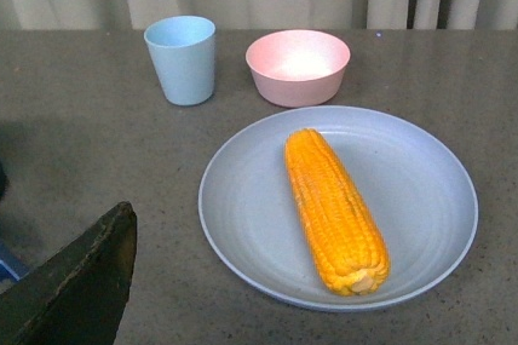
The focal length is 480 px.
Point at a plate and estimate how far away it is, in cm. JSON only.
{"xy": [416, 189], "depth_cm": 43.0}
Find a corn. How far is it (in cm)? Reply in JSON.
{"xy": [349, 251], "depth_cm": 33.0}
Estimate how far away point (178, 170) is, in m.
0.464
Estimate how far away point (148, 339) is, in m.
0.319
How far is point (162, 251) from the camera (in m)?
0.380
